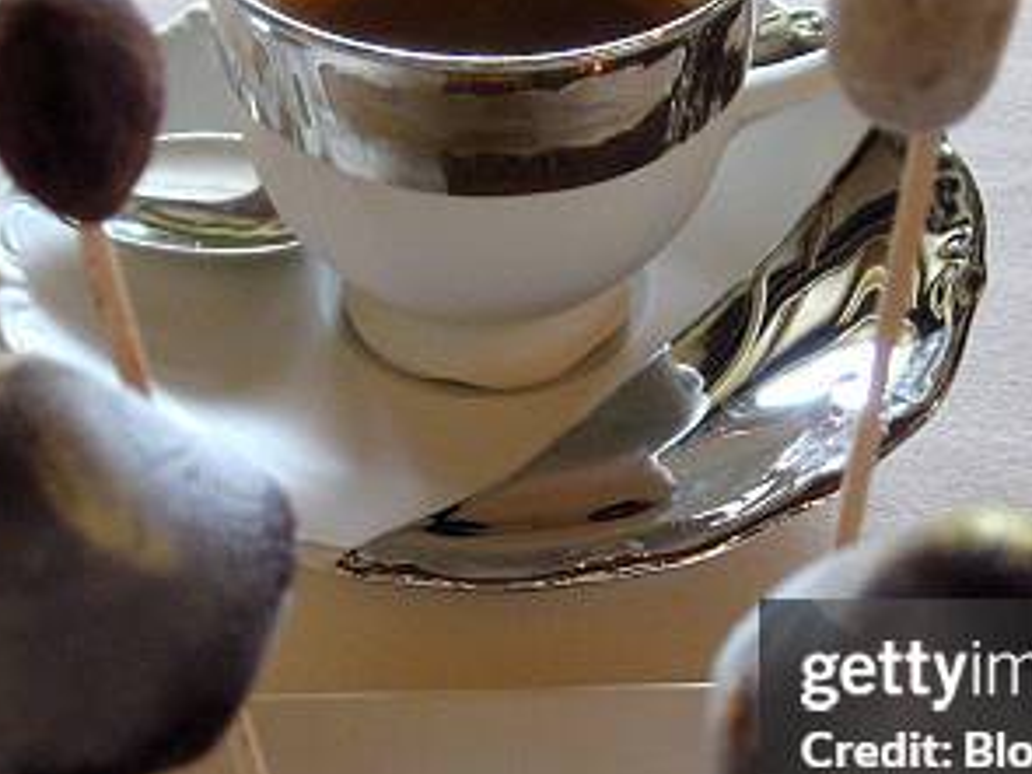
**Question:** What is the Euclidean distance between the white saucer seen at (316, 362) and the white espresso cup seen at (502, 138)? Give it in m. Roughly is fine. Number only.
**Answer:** 0.05

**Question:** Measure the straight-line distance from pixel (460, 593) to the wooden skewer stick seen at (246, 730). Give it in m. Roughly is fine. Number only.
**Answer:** 0.10

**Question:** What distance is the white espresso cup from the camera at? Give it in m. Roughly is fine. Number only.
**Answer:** 0.44

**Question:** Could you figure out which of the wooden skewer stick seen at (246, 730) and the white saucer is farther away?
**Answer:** white saucer

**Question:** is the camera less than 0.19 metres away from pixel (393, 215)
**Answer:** No

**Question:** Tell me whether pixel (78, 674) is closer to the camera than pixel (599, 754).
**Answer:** Yes

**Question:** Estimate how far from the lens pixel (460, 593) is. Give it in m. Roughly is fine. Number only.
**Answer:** 0.44

